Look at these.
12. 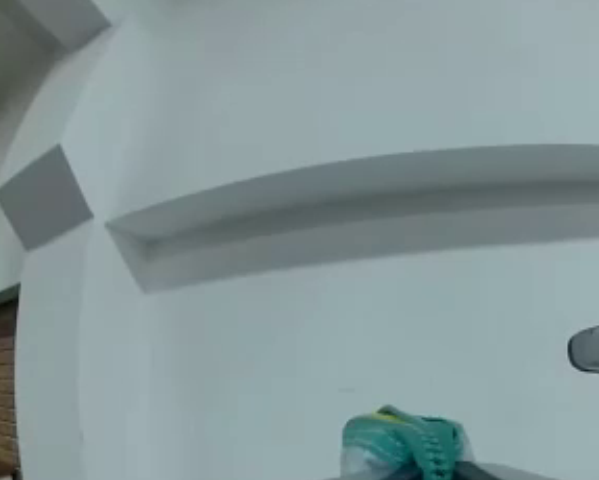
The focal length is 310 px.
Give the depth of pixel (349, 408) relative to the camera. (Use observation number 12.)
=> 607 mm
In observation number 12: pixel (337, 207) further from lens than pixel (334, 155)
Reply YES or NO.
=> YES
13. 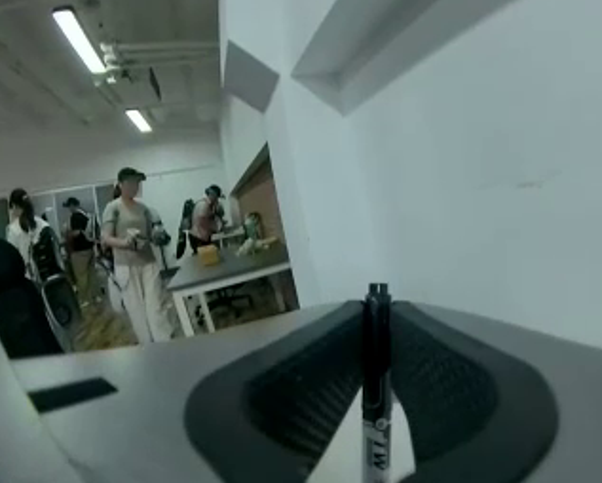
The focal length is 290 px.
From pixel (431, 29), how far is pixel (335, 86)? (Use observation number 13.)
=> 450 mm
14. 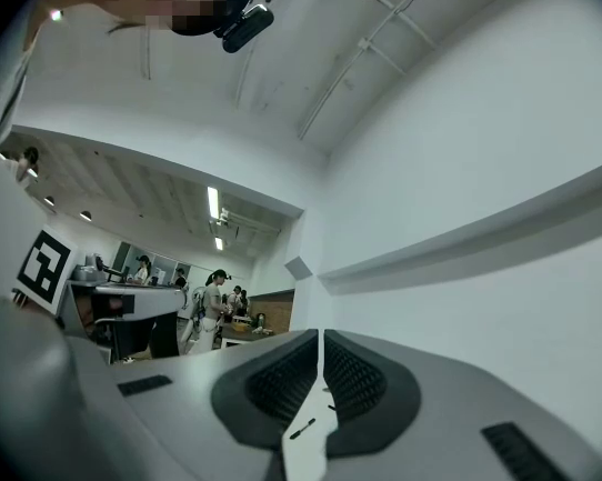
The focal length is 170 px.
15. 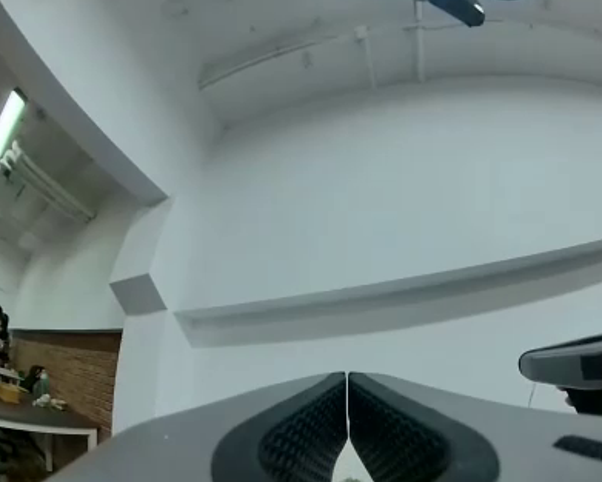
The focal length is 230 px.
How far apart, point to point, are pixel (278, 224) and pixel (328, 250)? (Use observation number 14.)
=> 2964 mm
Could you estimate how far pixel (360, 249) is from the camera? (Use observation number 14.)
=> 975 mm
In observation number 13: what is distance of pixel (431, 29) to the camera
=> 412 mm
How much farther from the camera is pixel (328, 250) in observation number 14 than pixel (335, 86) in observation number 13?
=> 536 mm
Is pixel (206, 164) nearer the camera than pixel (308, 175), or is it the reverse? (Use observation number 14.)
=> pixel (206, 164)
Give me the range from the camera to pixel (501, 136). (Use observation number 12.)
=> 539 mm
